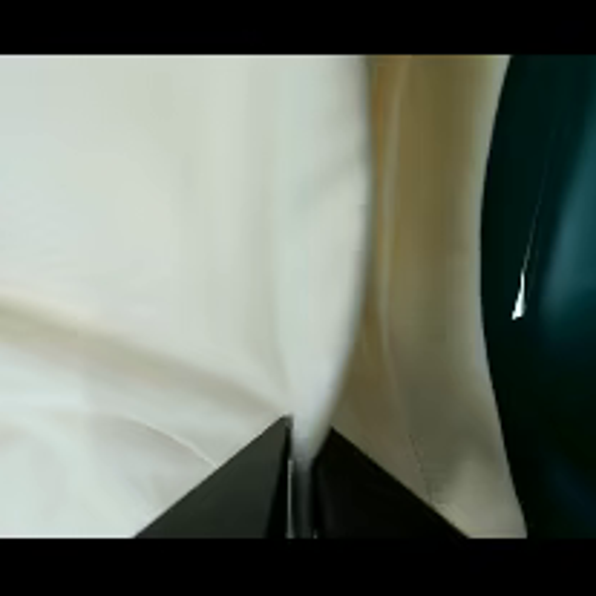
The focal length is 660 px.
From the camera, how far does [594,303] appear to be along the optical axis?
16.1 centimetres

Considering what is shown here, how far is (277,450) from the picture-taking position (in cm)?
14.1

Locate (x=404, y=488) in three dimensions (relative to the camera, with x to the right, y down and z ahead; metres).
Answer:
(0.020, 0.035, 0.122)

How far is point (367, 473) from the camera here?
5.01 inches

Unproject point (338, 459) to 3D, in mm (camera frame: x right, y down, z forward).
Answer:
(8, 33, 135)

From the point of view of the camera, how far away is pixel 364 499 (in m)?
0.115

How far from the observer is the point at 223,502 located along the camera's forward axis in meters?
0.114

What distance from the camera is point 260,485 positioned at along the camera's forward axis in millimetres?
123

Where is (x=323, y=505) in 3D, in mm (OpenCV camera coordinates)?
(5, 38, 120)

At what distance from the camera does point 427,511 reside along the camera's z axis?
11.1 cm

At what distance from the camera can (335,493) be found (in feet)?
0.393

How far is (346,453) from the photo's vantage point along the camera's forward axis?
138 mm
